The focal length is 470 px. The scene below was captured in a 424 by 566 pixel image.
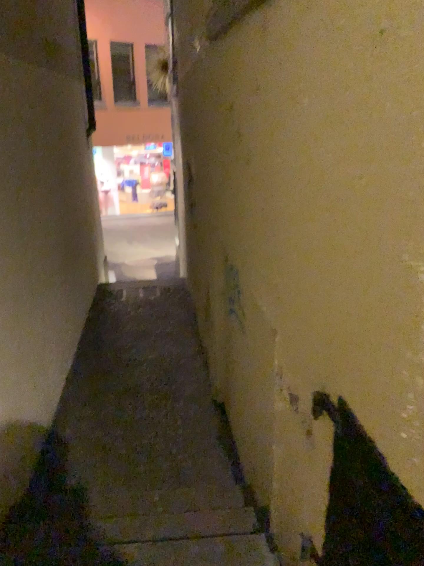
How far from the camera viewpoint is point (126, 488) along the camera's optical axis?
278 centimetres

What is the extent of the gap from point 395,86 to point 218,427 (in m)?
3.10

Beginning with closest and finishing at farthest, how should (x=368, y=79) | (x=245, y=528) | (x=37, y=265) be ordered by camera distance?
(x=368, y=79) → (x=245, y=528) → (x=37, y=265)

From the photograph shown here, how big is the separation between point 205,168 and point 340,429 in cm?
284

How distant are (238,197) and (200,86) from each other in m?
1.42

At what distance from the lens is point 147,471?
3.03m

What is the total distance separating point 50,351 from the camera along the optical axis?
12.6 feet

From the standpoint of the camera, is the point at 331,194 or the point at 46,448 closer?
the point at 331,194

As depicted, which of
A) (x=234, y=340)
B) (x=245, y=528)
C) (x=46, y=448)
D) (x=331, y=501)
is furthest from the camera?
(x=46, y=448)

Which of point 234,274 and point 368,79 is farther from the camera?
point 234,274

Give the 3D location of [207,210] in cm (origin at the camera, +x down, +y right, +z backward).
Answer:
(-54, -3, -379)

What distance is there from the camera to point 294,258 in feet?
4.83

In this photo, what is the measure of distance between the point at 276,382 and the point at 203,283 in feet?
10.3

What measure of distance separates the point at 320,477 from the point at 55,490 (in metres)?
1.97

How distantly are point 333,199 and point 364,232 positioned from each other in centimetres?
17

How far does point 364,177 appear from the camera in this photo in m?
0.96

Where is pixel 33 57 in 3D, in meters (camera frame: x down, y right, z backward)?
(-1.81, -1.47, -3.90)

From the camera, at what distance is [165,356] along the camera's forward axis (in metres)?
4.70

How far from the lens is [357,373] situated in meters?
1.07

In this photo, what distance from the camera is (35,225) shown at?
359cm

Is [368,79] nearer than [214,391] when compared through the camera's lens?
Yes

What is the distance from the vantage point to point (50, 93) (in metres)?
4.46

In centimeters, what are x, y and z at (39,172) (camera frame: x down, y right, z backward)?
(-85, -139, -383)
